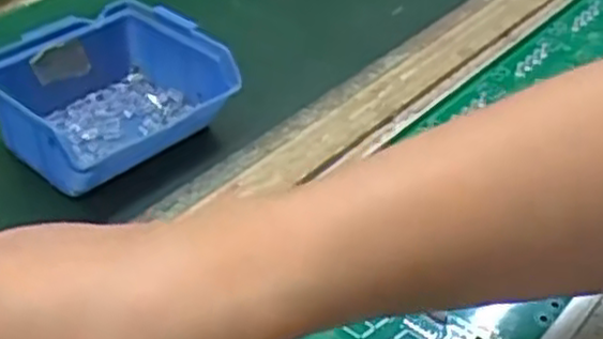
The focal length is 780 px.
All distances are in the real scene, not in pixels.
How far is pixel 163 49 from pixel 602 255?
26.2 cm

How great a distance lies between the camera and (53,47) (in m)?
0.412

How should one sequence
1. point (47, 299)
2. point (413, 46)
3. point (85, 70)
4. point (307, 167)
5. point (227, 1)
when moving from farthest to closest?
point (227, 1) > point (413, 46) > point (85, 70) > point (307, 167) > point (47, 299)

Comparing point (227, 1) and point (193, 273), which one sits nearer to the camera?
point (193, 273)

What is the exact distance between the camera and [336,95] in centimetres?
44.1

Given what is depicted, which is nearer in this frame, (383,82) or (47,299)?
(47,299)

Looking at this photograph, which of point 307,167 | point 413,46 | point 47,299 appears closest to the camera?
point 47,299

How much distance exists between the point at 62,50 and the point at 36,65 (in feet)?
0.052

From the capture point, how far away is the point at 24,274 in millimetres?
212

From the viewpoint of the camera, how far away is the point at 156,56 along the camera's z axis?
0.441 m

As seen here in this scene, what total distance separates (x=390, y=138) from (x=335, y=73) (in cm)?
27.3

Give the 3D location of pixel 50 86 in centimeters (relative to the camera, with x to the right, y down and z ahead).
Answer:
(-13.4, -4.5, 42.0)

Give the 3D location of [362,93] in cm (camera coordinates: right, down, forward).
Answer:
(3.5, -4.3, 44.6)

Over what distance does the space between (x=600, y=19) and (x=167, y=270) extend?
41.4 centimetres

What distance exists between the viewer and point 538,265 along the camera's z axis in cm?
26.1

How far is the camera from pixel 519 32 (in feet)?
1.656

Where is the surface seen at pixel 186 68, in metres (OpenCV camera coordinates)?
(-0.062, -0.055, 0.425)

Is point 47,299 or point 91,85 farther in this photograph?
point 91,85

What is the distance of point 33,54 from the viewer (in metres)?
0.407

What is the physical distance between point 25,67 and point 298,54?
31.9 cm

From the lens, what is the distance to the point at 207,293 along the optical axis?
209 mm

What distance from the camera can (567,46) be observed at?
50.8 cm

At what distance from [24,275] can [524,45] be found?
0.372 metres
